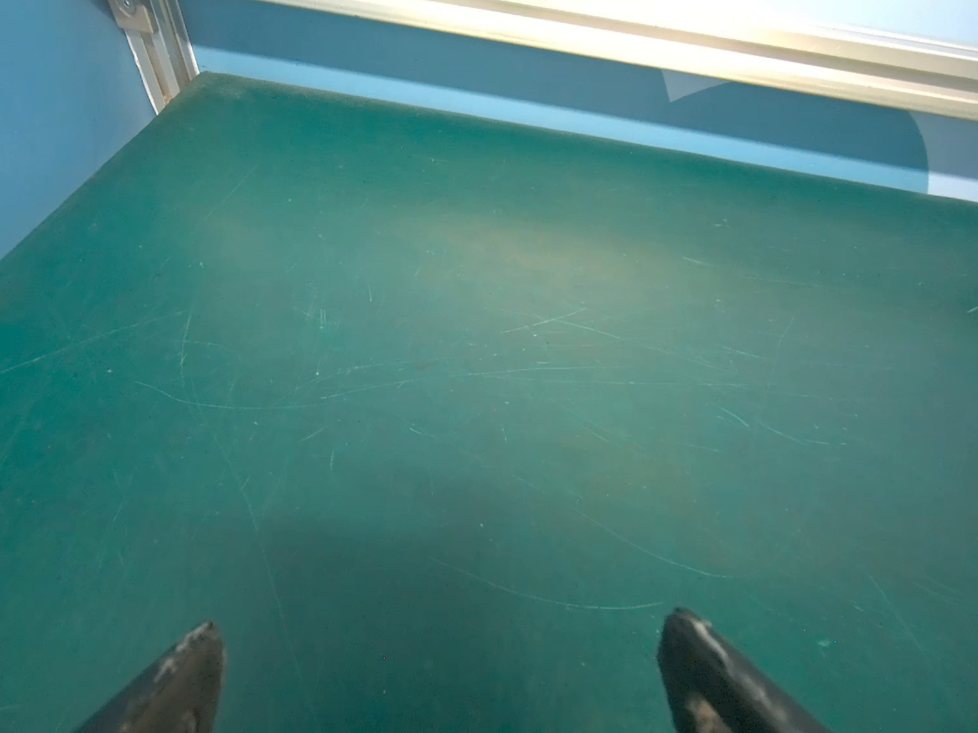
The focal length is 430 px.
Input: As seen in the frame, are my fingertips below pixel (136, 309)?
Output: yes
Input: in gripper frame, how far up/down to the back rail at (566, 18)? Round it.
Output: 16 centimeters up
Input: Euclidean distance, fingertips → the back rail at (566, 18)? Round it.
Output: 32 centimeters
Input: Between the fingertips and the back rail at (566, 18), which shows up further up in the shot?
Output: the back rail at (566, 18)
